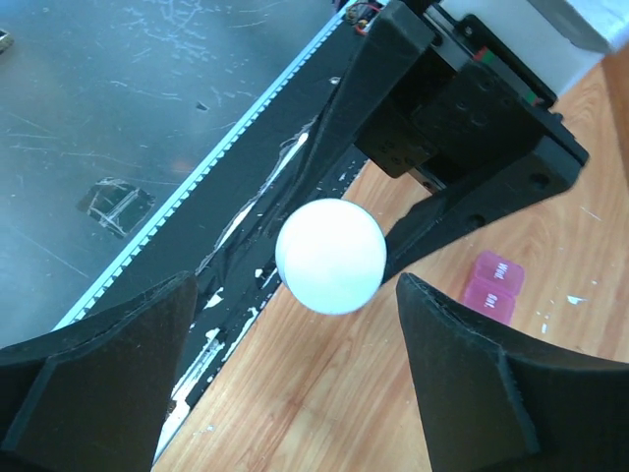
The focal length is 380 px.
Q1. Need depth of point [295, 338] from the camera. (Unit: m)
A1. 0.313 m

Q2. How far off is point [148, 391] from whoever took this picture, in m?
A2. 0.109 m

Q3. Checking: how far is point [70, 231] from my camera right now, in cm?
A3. 33.1 cm

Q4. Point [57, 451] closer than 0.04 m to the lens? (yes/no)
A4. No

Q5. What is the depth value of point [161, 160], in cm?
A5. 36.0 cm

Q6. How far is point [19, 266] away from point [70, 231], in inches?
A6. 1.9 in

